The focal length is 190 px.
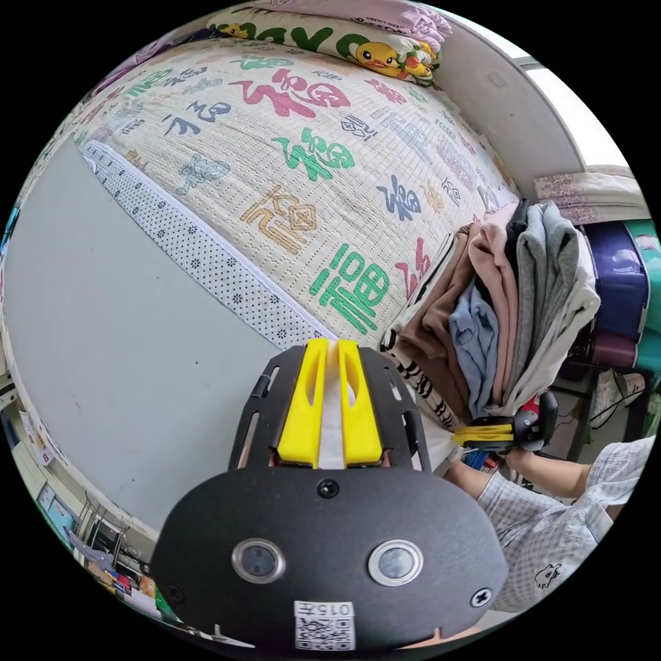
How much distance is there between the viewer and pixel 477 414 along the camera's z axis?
0.240 metres

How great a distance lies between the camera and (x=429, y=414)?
229 mm

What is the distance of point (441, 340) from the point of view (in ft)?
0.535

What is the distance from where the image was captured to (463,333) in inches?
6.14

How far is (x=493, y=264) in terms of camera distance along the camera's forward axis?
14.0 cm

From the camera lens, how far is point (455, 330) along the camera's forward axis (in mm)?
155

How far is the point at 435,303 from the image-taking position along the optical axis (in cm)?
16.0

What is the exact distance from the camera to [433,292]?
0.166m

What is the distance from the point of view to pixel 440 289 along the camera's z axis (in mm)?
167
